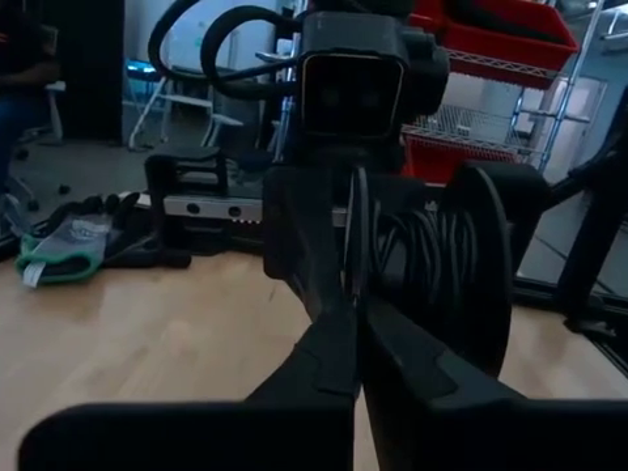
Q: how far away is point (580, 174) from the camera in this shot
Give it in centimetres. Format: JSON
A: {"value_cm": 55.4}
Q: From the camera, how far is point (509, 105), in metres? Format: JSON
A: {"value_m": 2.177}
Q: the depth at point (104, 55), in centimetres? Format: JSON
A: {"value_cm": 404.9}
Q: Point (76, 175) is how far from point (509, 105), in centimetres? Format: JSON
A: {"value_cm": 302.0}
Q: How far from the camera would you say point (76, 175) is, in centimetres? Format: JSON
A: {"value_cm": 323.2}
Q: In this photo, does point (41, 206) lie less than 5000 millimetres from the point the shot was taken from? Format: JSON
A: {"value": true}
